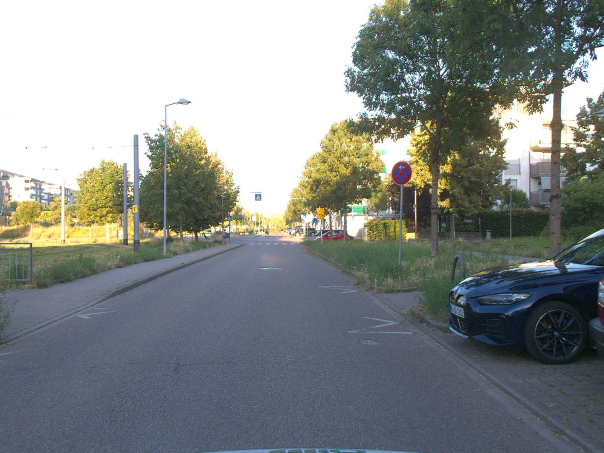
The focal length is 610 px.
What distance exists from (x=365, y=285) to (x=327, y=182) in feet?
90.4

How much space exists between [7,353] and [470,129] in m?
14.1

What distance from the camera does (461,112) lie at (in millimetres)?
18368

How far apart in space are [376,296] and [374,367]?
6.98m

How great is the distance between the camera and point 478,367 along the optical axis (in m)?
6.90

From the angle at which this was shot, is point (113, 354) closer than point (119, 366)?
No

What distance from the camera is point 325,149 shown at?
4184 cm

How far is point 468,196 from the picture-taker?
4350cm

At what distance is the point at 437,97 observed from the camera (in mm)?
17227

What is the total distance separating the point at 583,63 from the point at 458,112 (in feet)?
20.7

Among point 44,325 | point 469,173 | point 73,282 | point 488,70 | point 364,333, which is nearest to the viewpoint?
point 364,333

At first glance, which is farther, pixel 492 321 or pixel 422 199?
pixel 422 199

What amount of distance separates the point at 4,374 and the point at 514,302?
5.69 meters

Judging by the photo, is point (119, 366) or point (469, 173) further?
point (469, 173)

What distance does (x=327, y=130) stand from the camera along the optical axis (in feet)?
140

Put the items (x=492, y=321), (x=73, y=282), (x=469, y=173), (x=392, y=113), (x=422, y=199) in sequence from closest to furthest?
(x=492, y=321) < (x=73, y=282) < (x=392, y=113) < (x=469, y=173) < (x=422, y=199)

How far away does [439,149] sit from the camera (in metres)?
18.1

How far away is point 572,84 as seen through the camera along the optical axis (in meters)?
10.0

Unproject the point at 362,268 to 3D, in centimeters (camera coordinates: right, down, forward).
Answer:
(174, 116, 1764)

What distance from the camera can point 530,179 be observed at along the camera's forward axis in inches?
2524

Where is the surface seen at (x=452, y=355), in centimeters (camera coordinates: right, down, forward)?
(181, 148, 741)

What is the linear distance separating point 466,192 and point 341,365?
1562 inches

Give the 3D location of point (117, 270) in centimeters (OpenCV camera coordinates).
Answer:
(-613, 139, 2004)
